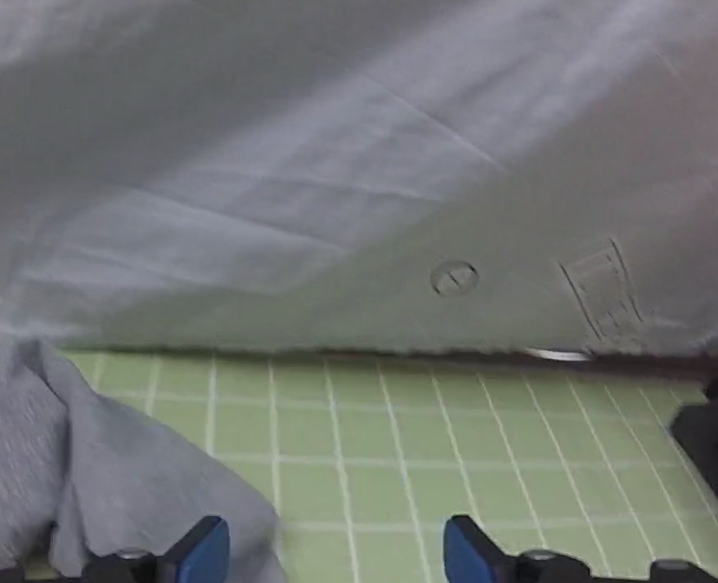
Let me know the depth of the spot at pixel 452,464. The camera is 36.5 cm from the spot at pixel 452,464.
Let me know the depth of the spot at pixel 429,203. The camera is 34.1 cm from the spot at pixel 429,203.
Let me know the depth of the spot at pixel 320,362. The camera is 42.5 cm from the spot at pixel 320,362.
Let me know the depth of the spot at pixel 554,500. The camera is 35.4 cm from the spot at pixel 554,500.
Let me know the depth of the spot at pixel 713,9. The camera is 28.0 cm from the spot at pixel 713,9.
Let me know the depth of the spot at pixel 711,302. The camera is 43.5 cm from the spot at pixel 711,302.
